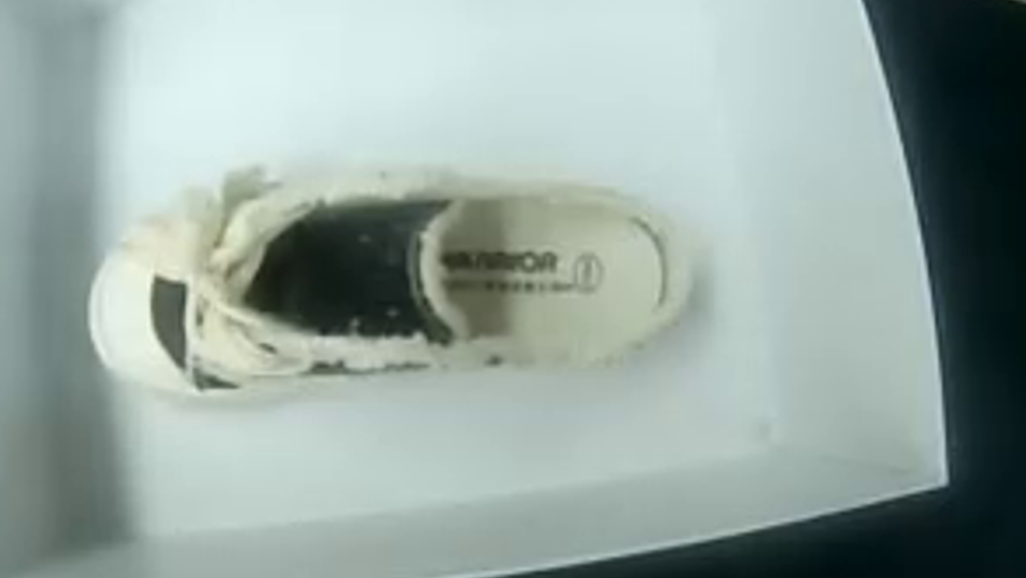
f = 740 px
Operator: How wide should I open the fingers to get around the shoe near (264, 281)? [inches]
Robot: Best guess: 2.7in.
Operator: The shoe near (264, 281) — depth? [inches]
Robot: Roughly 10.9in from the viewpoint.
